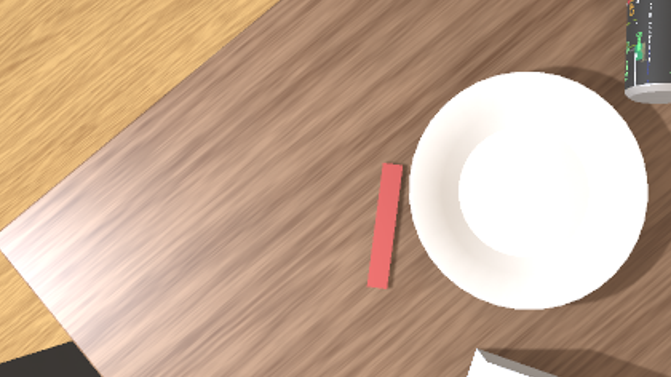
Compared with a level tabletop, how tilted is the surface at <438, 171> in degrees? about 28°
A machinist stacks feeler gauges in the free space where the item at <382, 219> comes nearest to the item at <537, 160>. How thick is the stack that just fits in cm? about 2 cm
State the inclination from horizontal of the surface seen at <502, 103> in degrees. about 28°
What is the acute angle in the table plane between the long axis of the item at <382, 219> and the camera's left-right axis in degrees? about 82°
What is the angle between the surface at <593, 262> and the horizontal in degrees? about 29°
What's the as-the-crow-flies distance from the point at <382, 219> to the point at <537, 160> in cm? about 13 cm
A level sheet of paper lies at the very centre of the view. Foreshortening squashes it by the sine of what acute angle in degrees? about 84°
